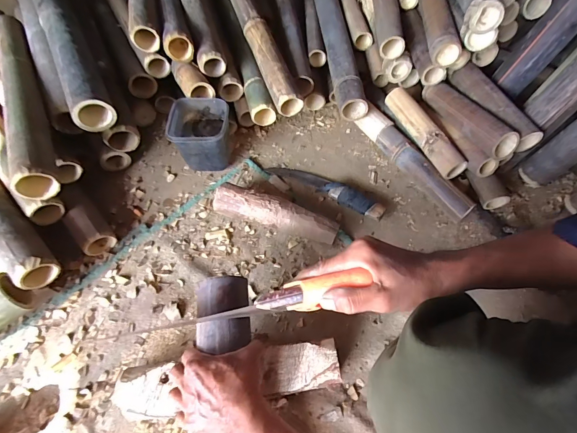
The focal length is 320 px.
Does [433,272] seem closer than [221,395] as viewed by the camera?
Yes

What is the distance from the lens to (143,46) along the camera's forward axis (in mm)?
706

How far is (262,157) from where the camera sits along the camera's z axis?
0.776 meters

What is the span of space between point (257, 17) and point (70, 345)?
0.780 meters

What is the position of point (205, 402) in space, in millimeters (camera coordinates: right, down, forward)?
(-96, 223, 404)

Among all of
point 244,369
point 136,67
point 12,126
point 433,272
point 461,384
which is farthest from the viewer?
point 136,67

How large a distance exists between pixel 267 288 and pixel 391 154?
402 mm

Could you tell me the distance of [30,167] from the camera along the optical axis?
1.782ft

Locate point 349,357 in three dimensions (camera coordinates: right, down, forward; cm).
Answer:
(10.8, 24.4, 55.7)

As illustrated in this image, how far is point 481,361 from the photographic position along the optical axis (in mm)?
175

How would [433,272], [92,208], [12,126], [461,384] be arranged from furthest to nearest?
1. [92,208]
2. [12,126]
3. [433,272]
4. [461,384]

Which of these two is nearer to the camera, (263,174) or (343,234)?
(343,234)

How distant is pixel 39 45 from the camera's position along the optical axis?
77.7 cm

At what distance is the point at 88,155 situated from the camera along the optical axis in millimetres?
770

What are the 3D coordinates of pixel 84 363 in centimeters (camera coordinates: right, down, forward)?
(-33.2, 24.2, 57.6)

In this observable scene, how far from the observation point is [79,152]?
0.758 meters

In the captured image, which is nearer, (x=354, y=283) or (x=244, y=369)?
(x=354, y=283)

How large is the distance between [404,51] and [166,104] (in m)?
0.563

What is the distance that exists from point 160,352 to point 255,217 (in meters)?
0.282

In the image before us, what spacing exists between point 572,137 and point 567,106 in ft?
0.212

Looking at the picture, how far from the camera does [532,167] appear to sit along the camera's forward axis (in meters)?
0.645

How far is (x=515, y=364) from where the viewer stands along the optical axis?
17.5cm

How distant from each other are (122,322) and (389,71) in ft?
2.427
